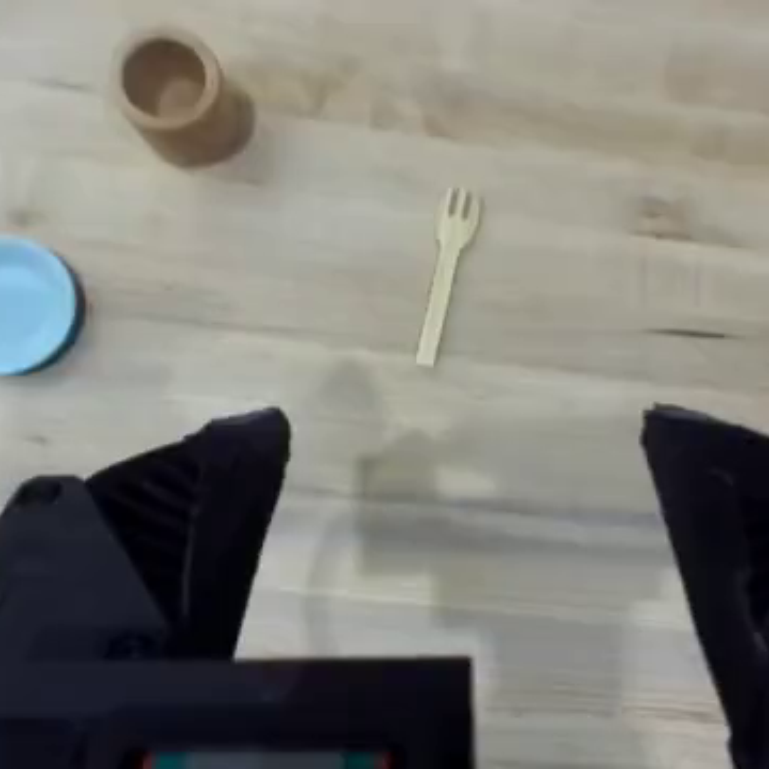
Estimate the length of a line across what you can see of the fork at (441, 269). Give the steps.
Physical size: about 10.8 cm
Opposite edges: (415, 356), (467, 189)
Size in pixels = sqrt((467 - 415)^2 + (356 - 189)^2) = 175 px
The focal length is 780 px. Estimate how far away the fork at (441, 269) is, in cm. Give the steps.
Distance = focal length * physical size / size in pixels = 780 * 10.8 / 175 = 48.1 cm
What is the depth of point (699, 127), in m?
0.498
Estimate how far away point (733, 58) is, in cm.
50.5
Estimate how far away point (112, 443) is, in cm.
44.7
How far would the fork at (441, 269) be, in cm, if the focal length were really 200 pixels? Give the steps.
Distance = focal length * physical size / size in pixels = 200 * 10.8 / 175 = 12.3 cm
